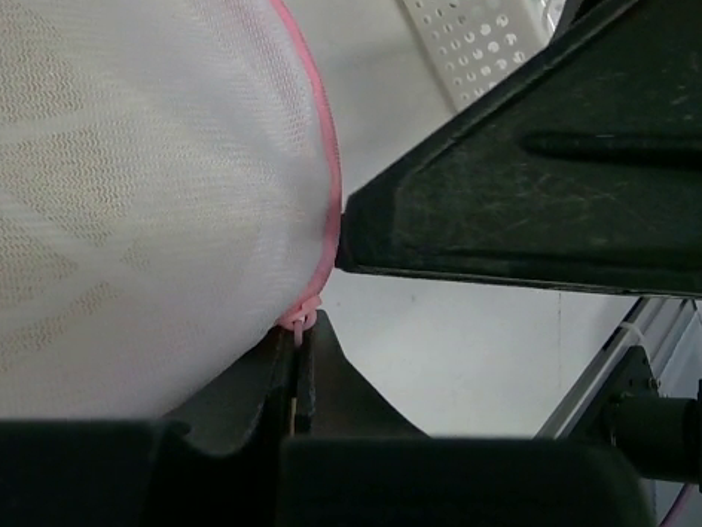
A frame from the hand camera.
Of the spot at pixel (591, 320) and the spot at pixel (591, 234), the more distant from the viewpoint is the spot at pixel (591, 320).
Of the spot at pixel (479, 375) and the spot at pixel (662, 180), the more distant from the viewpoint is the spot at pixel (479, 375).
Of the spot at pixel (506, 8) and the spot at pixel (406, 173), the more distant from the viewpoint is the spot at pixel (506, 8).
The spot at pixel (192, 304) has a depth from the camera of 12 cm.
